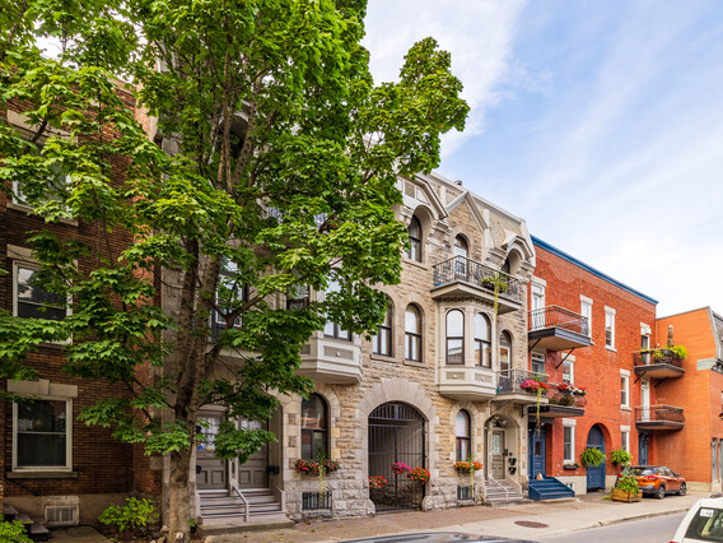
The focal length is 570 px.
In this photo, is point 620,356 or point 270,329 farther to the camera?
point 620,356

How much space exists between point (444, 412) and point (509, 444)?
4.57m

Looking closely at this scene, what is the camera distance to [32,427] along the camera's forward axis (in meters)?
12.6

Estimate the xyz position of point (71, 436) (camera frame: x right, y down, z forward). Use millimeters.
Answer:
(-6525, 3714, 12921)

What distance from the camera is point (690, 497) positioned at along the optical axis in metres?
26.6

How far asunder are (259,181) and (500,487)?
1563cm

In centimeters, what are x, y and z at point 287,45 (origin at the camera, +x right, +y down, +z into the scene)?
(-124, -377, 960)

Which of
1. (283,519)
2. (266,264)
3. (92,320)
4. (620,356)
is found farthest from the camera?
(620,356)

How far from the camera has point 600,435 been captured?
28371 mm

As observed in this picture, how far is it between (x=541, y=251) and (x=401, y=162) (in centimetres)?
1488

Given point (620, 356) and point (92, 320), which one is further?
point (620, 356)

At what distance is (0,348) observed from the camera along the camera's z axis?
28.8 feet

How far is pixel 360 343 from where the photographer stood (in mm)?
17154

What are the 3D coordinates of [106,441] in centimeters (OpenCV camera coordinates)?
(-597, 398, 1342)

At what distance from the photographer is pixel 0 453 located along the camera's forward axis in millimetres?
11215

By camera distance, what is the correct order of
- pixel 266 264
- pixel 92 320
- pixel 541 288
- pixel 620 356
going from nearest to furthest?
pixel 92 320 < pixel 266 264 < pixel 541 288 < pixel 620 356

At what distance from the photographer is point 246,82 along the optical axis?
10.6 meters

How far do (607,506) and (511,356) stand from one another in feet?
21.0

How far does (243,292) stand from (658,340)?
28788 millimetres

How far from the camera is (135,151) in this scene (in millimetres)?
9166

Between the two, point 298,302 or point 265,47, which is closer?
point 265,47

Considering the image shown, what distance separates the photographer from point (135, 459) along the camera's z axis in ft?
44.6

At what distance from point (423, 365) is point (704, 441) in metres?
21.8
